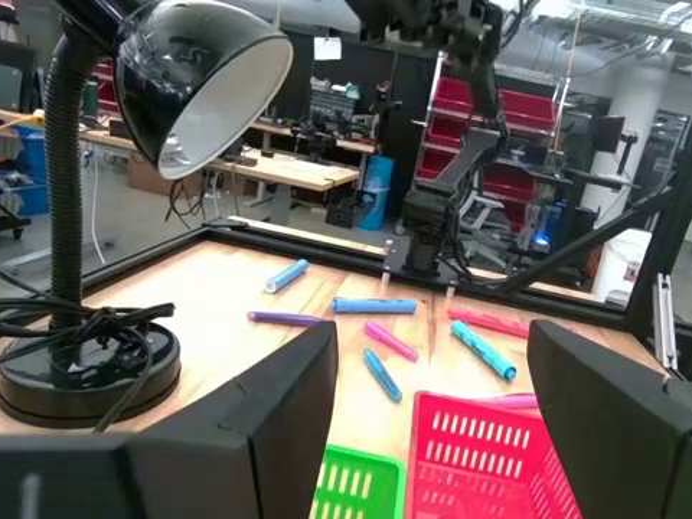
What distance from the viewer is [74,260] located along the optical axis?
39.5 centimetres

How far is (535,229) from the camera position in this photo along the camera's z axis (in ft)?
13.64

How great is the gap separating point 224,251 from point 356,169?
3921 millimetres

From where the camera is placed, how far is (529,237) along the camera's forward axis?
4179 millimetres

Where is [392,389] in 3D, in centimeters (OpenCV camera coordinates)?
(4.6, 12.7, 45.2)

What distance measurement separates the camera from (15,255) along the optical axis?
2693 mm

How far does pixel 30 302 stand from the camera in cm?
39.9

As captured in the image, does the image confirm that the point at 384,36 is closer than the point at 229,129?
No

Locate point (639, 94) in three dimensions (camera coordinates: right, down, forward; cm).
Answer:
(295.3, -166.7, 439.9)

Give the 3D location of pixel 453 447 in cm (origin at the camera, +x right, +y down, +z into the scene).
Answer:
(8.3, 14.5, 35.1)

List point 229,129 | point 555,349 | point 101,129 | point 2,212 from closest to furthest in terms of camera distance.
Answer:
point 555,349 < point 229,129 < point 101,129 < point 2,212

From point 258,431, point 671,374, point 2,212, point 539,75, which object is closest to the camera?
point 258,431

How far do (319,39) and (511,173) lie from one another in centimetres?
242.7

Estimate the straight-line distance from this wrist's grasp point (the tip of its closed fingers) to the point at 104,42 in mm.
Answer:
317

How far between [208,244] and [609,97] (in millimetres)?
4906

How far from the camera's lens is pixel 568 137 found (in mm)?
3971

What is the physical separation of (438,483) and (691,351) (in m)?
0.60

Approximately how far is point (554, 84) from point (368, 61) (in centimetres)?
185.7

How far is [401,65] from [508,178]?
1569mm

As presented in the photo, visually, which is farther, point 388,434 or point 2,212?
point 2,212

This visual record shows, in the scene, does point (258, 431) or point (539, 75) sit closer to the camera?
point (258, 431)

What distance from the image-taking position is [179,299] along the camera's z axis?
0.58 m

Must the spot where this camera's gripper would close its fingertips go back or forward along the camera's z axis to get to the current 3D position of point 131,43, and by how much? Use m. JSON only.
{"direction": "forward", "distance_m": 0.192}

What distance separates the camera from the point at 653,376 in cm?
7.1

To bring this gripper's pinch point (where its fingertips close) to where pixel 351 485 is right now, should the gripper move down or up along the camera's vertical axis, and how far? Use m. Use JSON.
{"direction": "down", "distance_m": 0.117}

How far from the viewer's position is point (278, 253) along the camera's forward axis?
801 millimetres

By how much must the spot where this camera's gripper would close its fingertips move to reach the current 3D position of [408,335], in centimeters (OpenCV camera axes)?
(5.9, 7.6, 47.8)
